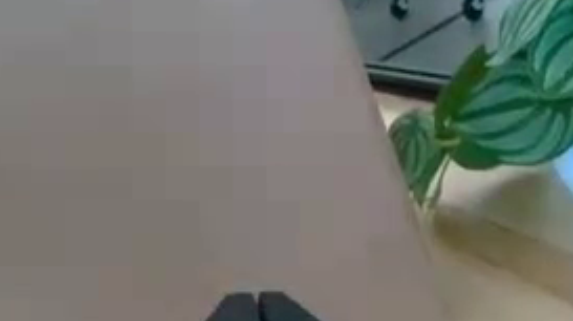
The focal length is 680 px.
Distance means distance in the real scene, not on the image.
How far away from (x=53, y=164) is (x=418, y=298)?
17.5 centimetres

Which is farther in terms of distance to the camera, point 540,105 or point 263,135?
point 540,105

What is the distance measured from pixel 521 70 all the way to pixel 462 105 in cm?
4.0

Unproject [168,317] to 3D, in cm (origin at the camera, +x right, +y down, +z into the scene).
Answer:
(-4.7, 6.3, 26.3)

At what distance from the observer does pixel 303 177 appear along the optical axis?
27.4 centimetres

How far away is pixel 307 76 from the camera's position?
0.263m

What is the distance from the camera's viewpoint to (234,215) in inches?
10.40

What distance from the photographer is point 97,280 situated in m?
0.247

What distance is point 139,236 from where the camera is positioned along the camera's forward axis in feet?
0.818

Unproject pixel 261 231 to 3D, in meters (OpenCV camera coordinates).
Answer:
(-0.011, 0.029, 0.271)

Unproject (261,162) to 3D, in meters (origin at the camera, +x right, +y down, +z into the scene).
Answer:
(-0.011, 0.001, 0.264)

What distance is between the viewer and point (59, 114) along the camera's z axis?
0.226 m

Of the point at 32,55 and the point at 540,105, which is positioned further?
the point at 540,105

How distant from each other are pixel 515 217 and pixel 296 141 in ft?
0.532

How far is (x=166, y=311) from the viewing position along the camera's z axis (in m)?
0.262

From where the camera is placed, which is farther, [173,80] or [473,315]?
[473,315]

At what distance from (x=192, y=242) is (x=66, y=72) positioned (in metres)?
0.080

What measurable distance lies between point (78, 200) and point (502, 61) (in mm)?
204

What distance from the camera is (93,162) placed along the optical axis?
235 mm

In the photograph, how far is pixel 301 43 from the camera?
259mm
